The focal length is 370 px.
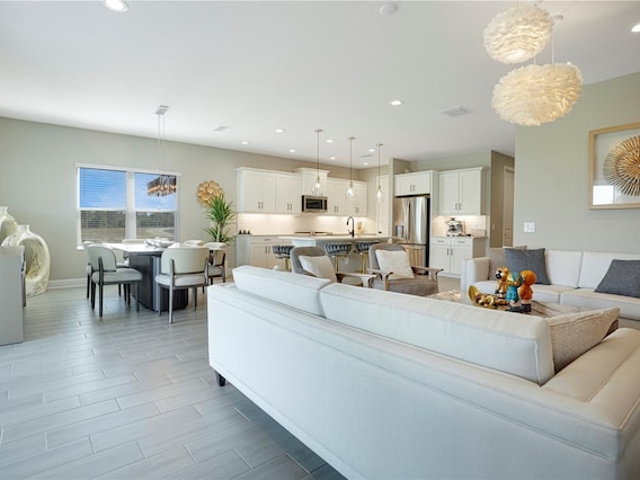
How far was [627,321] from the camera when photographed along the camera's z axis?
10.6ft

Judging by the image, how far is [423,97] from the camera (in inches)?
189

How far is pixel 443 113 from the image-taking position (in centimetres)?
549

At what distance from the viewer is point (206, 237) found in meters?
7.88

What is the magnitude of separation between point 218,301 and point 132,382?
92 centimetres

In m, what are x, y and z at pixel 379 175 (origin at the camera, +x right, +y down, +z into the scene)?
(1.60, -1.77, 10.08)

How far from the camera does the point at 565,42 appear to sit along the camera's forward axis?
340 cm

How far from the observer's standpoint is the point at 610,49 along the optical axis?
3533mm

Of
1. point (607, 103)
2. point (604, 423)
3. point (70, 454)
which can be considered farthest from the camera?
point (607, 103)

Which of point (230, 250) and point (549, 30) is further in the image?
point (230, 250)

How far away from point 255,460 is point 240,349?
2.08ft

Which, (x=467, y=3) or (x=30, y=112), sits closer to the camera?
(x=467, y=3)

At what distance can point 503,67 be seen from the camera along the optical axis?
3901mm

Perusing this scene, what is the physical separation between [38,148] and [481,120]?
23.7 feet

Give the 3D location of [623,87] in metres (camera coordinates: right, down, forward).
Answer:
(3.38, -1.70, 4.19)

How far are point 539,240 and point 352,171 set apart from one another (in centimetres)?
646

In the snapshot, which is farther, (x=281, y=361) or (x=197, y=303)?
(x=197, y=303)

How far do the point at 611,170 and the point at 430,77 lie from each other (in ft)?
7.56

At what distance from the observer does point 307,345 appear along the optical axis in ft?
5.61

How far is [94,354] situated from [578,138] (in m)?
5.71

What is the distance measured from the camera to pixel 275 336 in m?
1.92

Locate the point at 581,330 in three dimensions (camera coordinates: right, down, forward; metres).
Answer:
(0.90, 0.31, 1.29)

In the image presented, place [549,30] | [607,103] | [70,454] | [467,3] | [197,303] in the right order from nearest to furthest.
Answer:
1. [70,454]
2. [549,30]
3. [467,3]
4. [607,103]
5. [197,303]
